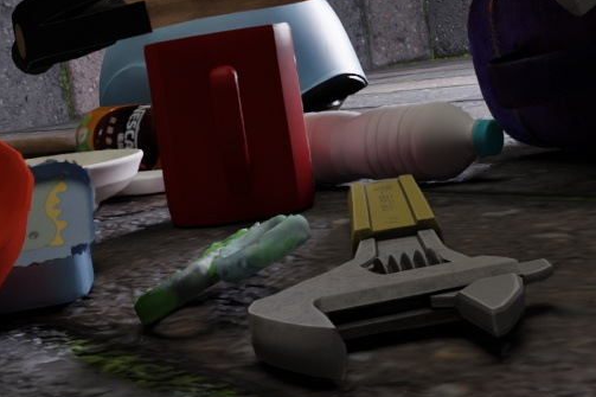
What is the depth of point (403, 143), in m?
0.59
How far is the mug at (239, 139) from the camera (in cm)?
57.1
